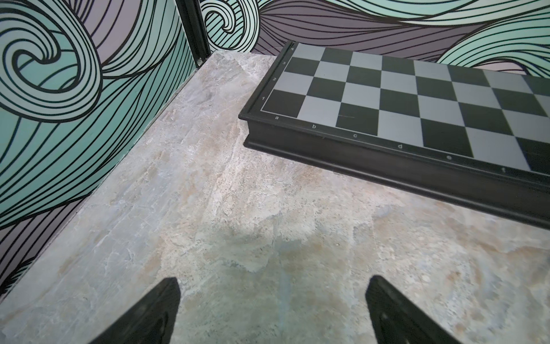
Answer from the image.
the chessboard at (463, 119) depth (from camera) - 19.3 cm
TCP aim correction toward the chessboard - 19.3 cm right; 4.7 cm up
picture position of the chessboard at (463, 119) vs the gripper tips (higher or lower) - higher
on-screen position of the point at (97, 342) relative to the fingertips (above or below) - below
